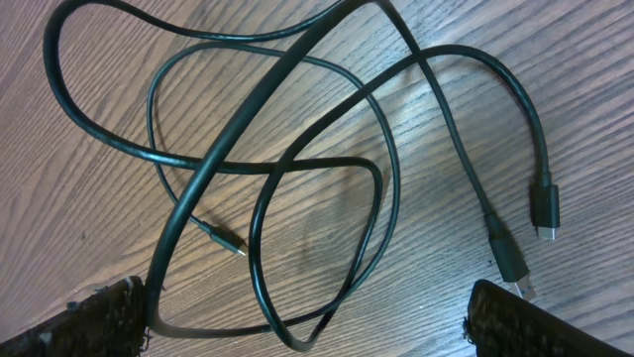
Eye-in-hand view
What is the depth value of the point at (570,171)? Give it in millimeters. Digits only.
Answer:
166
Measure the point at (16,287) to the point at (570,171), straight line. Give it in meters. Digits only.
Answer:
0.543
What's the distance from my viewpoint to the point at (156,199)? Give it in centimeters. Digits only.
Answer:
27.2
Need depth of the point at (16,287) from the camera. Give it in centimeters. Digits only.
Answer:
37.5
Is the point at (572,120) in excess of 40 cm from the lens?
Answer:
nope
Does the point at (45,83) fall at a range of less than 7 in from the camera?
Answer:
nope
